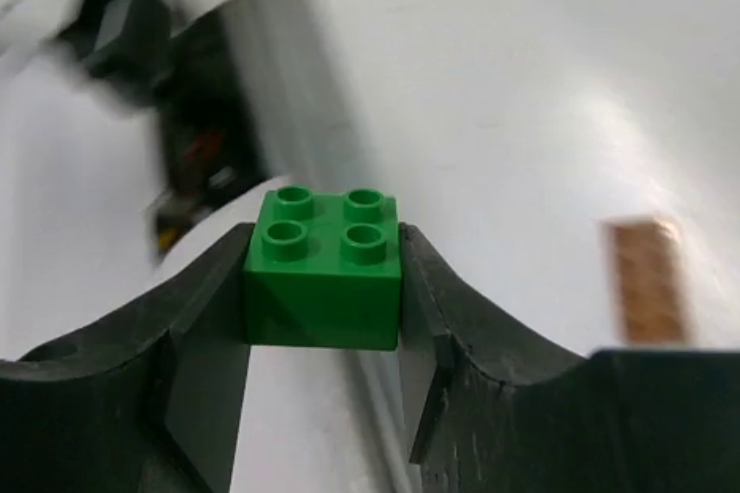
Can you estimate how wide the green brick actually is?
around 3.0 cm

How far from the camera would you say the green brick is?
around 11.9 cm

